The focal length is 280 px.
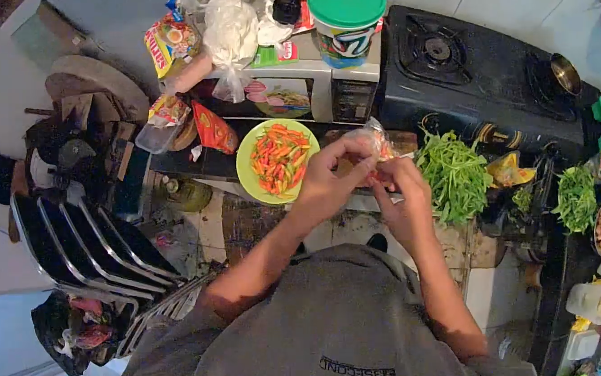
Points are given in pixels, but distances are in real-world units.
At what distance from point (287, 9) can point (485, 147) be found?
61.6 cm

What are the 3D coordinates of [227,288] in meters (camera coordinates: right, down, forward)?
(-0.117, 0.154, 0.400)

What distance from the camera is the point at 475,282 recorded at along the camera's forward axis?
1.32 m

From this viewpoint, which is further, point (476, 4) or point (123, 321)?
point (123, 321)

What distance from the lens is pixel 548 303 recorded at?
0.99m

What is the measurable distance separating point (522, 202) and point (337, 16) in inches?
28.13

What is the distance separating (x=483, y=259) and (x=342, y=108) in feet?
4.30

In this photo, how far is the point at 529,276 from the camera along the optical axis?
1.14m

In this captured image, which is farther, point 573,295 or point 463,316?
point 573,295

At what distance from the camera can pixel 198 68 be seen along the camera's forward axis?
48.6 centimetres

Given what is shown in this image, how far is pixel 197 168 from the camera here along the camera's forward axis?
149.4cm

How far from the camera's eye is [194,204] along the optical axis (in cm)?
151.7

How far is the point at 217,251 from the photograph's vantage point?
1.57m

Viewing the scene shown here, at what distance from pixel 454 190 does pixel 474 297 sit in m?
1.21

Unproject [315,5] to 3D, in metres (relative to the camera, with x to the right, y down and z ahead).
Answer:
(0.011, -0.249, 0.320)

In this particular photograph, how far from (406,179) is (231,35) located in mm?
382

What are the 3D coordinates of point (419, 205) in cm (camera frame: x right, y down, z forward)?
(15.7, 2.3, 34.1)

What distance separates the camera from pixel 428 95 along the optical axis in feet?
2.05

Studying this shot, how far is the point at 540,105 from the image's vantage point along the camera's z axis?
55.3 cm

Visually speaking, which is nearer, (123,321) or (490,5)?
(490,5)

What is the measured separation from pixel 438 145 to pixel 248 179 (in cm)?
48.1
